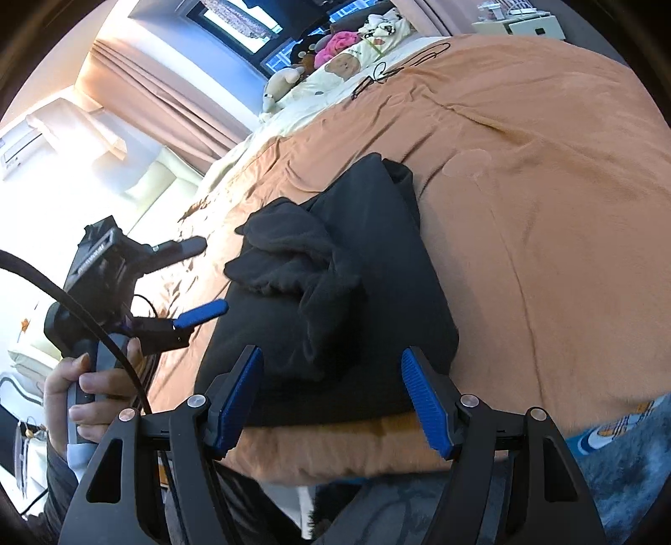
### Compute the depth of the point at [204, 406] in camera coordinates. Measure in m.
Approximately 0.07 meters.

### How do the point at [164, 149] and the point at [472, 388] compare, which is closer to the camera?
The nearer one is the point at [472, 388].

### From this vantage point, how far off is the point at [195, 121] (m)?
It's about 1.40 meters away.

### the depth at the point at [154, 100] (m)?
About 1.21 meters.

